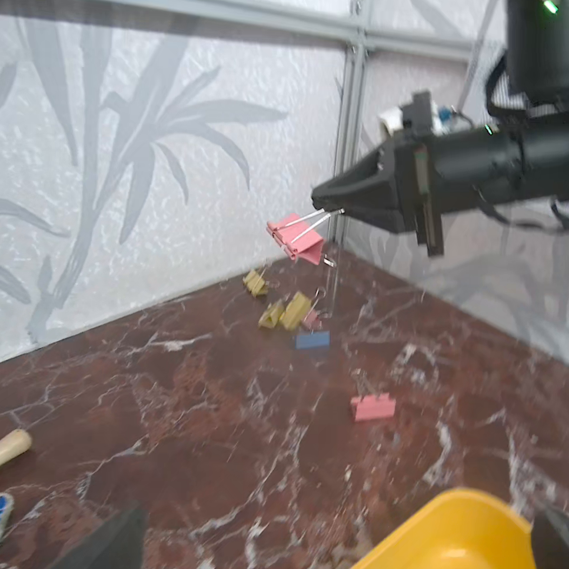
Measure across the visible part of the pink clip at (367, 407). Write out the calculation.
Actual span ≈ 5.4 cm
Edges: (352, 409), (395, 404)
Span in the image = √((395 − 352)² + (409 − 404)²) = 43 px
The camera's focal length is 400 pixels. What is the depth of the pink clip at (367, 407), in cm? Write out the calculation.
Distance from the camera = focal length × actual span / span in the image = 400 × 5.4 / 43 = 50.2 cm
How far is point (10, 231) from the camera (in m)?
0.481
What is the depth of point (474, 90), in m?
0.606
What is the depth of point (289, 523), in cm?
37.1
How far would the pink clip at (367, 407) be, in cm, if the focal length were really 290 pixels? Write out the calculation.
Distance from the camera = focal length × actual span / span in the image = 290 × 5.4 / 43 = 36.4 cm
